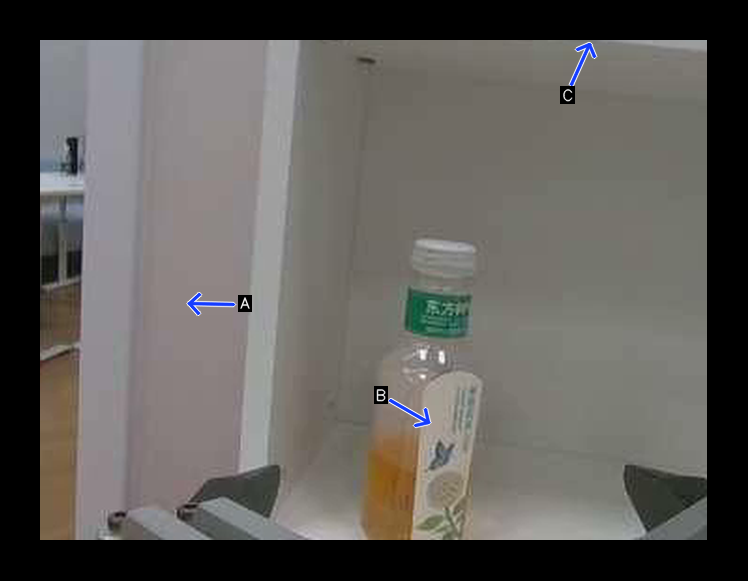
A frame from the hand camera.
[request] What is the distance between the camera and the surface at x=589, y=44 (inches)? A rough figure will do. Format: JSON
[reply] {"value_in": 16}
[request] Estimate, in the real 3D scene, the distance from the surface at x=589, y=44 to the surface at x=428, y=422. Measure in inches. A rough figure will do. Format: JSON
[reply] {"value_in": 9}
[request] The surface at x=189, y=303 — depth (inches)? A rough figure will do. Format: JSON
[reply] {"value_in": 29}
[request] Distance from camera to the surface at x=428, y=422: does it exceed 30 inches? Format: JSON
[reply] {"value": false}
